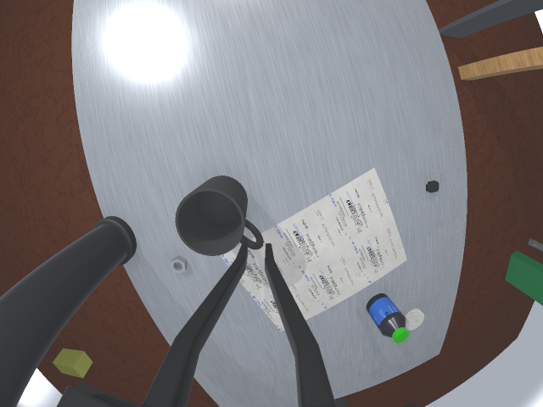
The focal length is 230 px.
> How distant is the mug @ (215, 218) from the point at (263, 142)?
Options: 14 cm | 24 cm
14 cm
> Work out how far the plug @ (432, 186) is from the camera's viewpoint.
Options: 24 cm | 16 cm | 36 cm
36 cm
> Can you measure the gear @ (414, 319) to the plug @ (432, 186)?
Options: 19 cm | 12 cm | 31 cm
31 cm
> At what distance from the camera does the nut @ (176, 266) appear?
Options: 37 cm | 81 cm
37 cm
